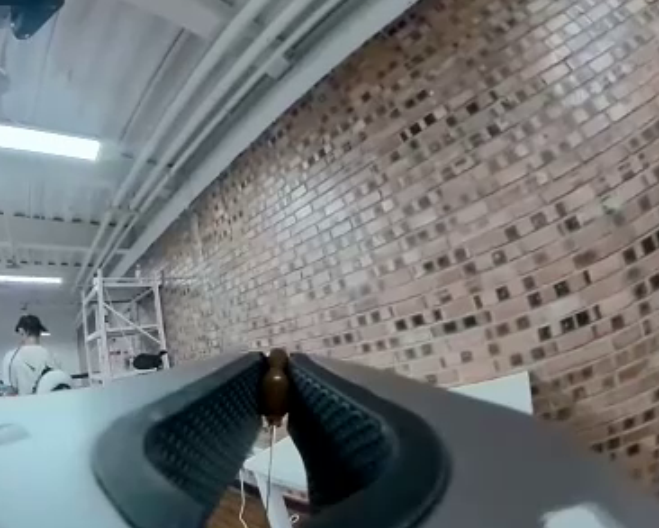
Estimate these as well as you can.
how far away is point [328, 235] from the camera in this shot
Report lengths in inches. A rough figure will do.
It's about 52 inches away.
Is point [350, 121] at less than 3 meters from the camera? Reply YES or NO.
YES
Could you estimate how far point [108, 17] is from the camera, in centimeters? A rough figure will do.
Around 83 centimeters.
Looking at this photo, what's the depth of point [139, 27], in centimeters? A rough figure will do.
The depth is 99 centimeters.
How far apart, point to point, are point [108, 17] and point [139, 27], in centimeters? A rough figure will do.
Roughly 20 centimeters in a straight line.
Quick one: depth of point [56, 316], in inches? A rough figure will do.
Approximately 110 inches.
